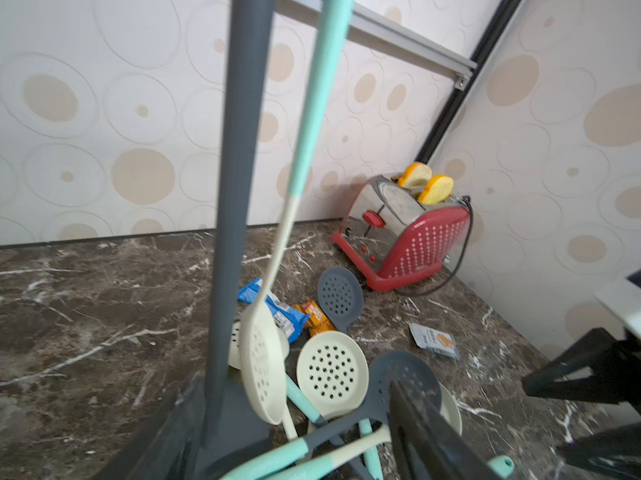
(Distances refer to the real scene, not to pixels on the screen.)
Operator: Quick check: how far is the spot at pixel x=322, y=227 from the spot at pixel x=444, y=59?
Robot: approx 46.3 centimeters
Operator: camera to the spot at pixel x=444, y=59 distance pls
Robot: The depth is 65.5 centimeters.
Operator: what is distance of the spot at pixel x=389, y=195 to the camera
Robot: The spot at pixel x=389, y=195 sits about 57.0 centimeters away.
Operator: Please determine whether the spot at pixel x=214, y=52 is closer to the camera than the spot at pixel x=391, y=256. (Y/N)
Robot: Y.
Operator: How much larger is the depth of the spot at pixel x=52, y=33 than that of the spot at pixel x=26, y=407?
Robot: I'd say 4.9 centimeters.
